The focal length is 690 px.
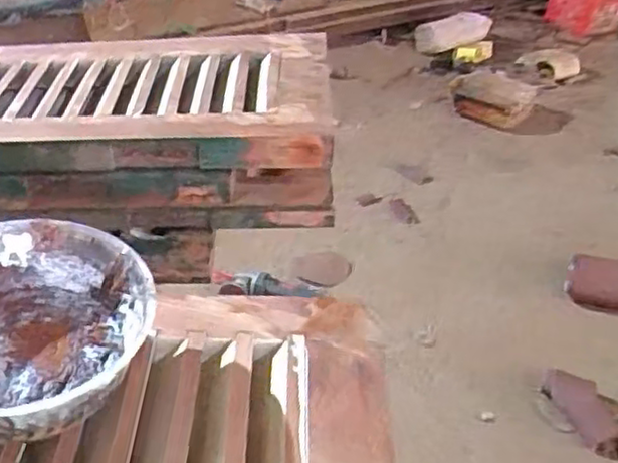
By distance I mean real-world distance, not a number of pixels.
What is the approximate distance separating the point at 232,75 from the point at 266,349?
1.562 feet

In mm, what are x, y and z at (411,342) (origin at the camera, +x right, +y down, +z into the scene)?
(235, 264, 1687)

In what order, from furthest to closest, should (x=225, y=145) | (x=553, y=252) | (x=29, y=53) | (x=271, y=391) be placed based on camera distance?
1. (x=553, y=252)
2. (x=29, y=53)
3. (x=225, y=145)
4. (x=271, y=391)

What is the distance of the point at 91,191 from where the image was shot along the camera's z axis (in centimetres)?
79.4

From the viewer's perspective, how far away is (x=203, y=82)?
940 mm

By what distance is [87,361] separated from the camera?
0.52m

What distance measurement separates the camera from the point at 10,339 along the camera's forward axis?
53.5 cm

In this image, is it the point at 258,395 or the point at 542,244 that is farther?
the point at 542,244

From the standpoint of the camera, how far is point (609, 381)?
1620 millimetres

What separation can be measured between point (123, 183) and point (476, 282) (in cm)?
126.3

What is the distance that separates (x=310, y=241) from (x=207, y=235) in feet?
4.01

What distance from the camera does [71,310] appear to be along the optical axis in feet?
1.85

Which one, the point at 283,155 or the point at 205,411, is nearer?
the point at 205,411

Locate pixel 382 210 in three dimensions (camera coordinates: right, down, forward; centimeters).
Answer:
(21.4, -6.2, 217.4)

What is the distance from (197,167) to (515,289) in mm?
1273

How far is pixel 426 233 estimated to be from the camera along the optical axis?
6.746 feet

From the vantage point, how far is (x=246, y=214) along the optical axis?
0.82 metres

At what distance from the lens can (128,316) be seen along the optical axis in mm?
543

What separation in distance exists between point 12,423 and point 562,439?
1306mm

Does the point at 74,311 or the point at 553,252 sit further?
the point at 553,252

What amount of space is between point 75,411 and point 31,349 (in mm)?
98

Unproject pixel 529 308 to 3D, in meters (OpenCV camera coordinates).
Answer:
(0.527, 0.192, 1.802)

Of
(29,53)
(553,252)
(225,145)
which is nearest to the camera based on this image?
(225,145)
